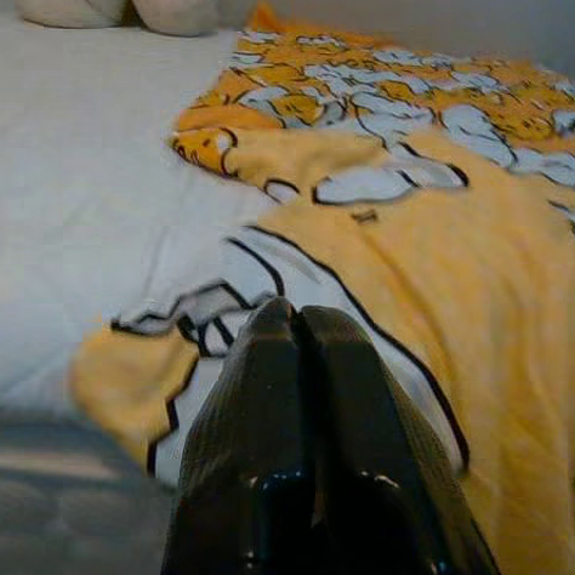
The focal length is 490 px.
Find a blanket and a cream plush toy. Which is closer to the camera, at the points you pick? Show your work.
Blanket: at (460, 195), depth ~ 42.4 cm
Cream plush toy: at (175, 13), depth ~ 113.1 cm
Depths: 42.4 < 113.1
Closer: blanket
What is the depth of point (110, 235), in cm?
42.0
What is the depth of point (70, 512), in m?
0.355
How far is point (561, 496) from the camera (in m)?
0.289
